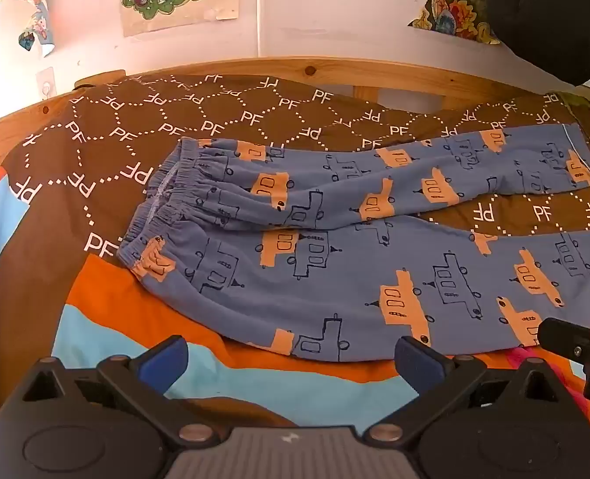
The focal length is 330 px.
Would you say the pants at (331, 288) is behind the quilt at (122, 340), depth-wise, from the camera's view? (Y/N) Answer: Y.
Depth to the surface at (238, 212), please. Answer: 0.333 m.
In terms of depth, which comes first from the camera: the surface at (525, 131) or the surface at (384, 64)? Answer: The surface at (525, 131).
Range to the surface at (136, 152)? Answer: 0.346 m.
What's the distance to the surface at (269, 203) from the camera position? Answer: 0.344 m.
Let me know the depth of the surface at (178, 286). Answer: 0.265 m.
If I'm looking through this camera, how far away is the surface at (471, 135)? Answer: 0.461 m.
